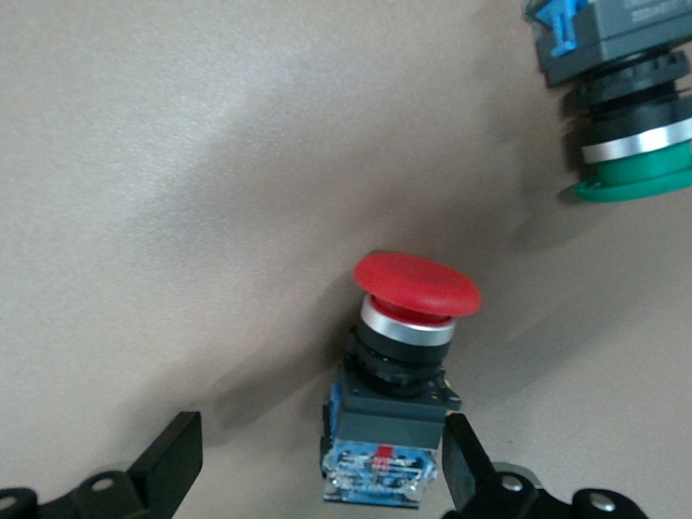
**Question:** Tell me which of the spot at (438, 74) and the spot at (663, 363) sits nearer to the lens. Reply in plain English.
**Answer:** Between the spot at (663, 363) and the spot at (438, 74), the nearer to the camera turns out to be the spot at (438, 74).

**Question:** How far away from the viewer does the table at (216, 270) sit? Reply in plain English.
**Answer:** The table at (216, 270) sits 0.141 m from the camera.

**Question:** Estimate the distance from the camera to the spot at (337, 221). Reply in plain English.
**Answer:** The range from the camera to the spot at (337, 221) is 0.141 m.

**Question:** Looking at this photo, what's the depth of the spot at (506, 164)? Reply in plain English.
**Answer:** The spot at (506, 164) appears at a camera distance of 0.142 m.

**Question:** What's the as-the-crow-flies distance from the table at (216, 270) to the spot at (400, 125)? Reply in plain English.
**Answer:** The distance from the table at (216, 270) to the spot at (400, 125) is 0.077 m.

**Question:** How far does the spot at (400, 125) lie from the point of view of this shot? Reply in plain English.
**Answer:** The camera sees the spot at (400, 125) at a depth of 0.135 m.

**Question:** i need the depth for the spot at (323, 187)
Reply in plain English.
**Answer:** Relative to the camera, the spot at (323, 187) sits at a depth of 0.138 m.

